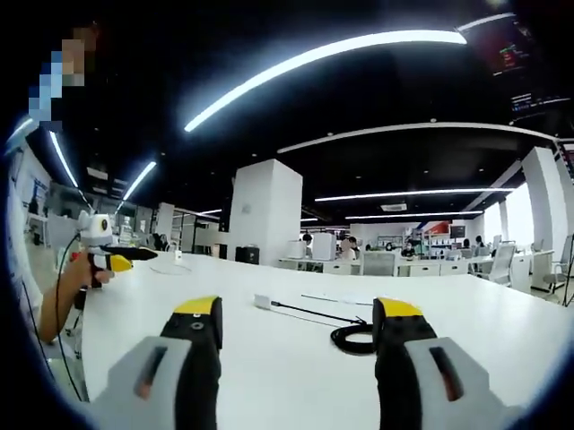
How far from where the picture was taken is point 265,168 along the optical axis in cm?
342.5

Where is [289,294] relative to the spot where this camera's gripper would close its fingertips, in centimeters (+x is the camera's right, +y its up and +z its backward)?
(-3.8, -18.5, -43.8)

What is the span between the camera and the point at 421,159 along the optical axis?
3.018 metres

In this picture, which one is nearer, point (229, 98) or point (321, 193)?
point (229, 98)

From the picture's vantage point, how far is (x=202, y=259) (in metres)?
1.383

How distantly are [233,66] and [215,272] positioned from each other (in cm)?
218.5

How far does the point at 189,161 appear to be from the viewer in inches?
142.89

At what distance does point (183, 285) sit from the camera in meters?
0.480

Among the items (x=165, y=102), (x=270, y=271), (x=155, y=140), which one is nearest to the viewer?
(x=270, y=271)

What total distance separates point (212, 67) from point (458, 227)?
6.018m

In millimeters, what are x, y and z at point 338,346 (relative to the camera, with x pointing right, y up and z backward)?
(59, -184, -223)

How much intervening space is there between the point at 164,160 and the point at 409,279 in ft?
15.824

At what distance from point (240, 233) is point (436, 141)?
3.903 m

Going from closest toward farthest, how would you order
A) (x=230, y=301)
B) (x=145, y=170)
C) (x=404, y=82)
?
(x=230, y=301), (x=404, y=82), (x=145, y=170)

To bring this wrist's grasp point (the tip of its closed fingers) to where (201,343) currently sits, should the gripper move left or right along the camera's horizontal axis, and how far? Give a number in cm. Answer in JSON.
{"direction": "left", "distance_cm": 5.1}

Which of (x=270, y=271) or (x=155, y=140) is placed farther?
(x=155, y=140)

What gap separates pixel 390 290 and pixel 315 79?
2.306 meters

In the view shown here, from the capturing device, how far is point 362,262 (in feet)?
6.700

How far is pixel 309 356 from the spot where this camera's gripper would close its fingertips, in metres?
0.143

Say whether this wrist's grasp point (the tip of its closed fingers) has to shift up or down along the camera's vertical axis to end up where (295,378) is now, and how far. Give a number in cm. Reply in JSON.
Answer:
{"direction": "down", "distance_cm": 11.4}

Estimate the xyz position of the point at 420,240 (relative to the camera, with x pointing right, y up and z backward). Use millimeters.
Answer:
(3654, -663, -4775)

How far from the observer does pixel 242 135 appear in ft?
9.631

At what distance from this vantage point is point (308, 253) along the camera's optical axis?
2974mm

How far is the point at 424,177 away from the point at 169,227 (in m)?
7.511

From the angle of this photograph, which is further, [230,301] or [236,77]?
[236,77]

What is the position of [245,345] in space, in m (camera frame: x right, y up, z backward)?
(-0.073, -0.177, -0.213)

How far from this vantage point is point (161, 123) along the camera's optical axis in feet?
7.656
